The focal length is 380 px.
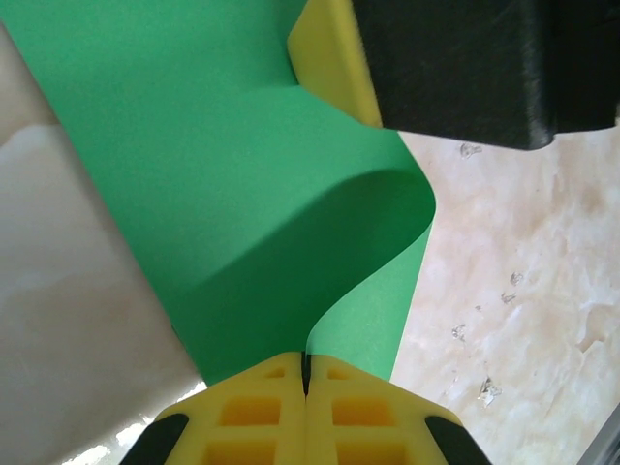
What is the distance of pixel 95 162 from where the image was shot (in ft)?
0.293

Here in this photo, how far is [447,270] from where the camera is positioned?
0.159 meters

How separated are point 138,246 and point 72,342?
0.027 m

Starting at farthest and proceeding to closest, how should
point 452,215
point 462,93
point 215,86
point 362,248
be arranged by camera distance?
point 452,215, point 362,248, point 215,86, point 462,93

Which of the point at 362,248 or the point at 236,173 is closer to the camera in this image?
the point at 236,173

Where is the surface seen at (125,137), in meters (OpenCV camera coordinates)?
(-0.043, -0.024, 0.092)

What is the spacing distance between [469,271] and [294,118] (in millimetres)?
105

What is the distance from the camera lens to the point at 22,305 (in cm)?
8.6

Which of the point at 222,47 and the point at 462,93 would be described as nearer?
the point at 462,93

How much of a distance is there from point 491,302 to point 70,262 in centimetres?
17.0

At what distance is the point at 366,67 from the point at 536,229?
156mm

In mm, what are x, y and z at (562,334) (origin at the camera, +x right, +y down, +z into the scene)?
(148, 57, 216)

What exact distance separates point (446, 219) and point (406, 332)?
0.049m

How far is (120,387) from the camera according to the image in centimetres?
9.7

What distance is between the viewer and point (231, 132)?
0.105 m

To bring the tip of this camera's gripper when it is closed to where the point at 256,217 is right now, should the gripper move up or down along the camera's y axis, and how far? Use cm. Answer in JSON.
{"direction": "up", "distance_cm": 4.0}

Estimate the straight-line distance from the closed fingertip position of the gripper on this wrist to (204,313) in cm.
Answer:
3.3

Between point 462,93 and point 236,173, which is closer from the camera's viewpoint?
point 462,93

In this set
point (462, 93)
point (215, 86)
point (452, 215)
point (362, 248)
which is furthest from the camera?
point (452, 215)

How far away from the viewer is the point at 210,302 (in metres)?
0.106

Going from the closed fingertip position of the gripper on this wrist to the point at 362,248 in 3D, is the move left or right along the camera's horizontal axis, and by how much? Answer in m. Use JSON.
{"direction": "right", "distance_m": 0.019}

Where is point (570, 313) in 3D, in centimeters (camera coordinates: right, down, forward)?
(15.5, 4.5, 21.9)

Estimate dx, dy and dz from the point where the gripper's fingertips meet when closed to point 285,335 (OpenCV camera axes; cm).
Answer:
(-0.7, -0.3, 2.5)

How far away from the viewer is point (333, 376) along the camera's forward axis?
8.1 cm

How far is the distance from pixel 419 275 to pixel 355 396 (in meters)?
0.089

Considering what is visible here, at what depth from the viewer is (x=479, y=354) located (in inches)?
6.91

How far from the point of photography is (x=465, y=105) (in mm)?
76
